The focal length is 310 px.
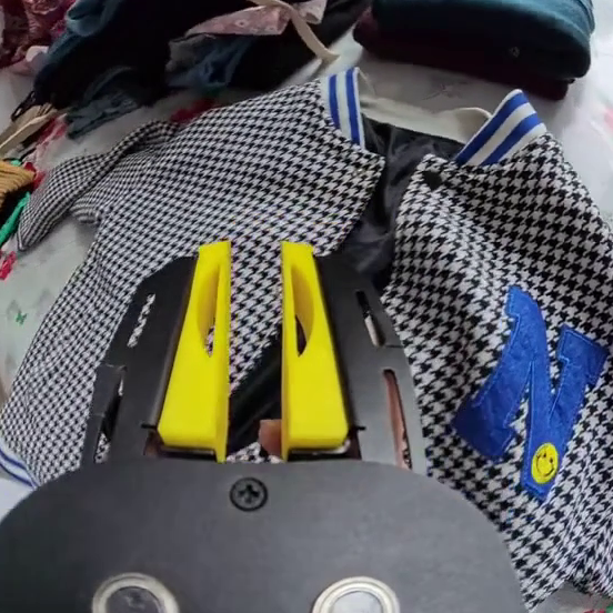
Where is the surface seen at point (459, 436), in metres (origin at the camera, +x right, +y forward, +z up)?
(0.109, 0.203, -0.093)

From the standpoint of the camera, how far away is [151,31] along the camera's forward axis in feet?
0.922

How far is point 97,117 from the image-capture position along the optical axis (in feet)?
1.666

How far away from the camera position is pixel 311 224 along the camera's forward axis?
0.936 feet

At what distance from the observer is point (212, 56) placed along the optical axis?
29.7 centimetres

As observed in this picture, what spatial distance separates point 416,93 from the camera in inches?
12.11

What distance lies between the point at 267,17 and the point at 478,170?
0.292m

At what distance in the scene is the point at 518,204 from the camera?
0.684 feet

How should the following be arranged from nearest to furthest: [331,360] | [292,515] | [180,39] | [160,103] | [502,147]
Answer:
[292,515] → [331,360] → [502,147] → [180,39] → [160,103]

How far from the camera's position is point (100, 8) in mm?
241

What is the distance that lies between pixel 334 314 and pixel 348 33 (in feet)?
1.687

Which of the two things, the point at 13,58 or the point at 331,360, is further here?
the point at 13,58

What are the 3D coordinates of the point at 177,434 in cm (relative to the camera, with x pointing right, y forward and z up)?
(-2.7, 6.2, -2.9)

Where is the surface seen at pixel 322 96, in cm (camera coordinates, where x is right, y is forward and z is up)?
(2.6, 28.7, 22.2)

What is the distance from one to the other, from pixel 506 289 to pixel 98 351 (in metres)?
0.402

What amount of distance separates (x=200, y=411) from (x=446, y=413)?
197 mm

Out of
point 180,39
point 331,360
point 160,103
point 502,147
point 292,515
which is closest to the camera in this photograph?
point 292,515

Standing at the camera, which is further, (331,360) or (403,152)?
(403,152)

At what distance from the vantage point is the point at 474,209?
0.763 feet

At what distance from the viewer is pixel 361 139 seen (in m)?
0.284

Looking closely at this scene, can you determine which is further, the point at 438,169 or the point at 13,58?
the point at 13,58

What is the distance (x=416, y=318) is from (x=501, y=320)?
0.063m
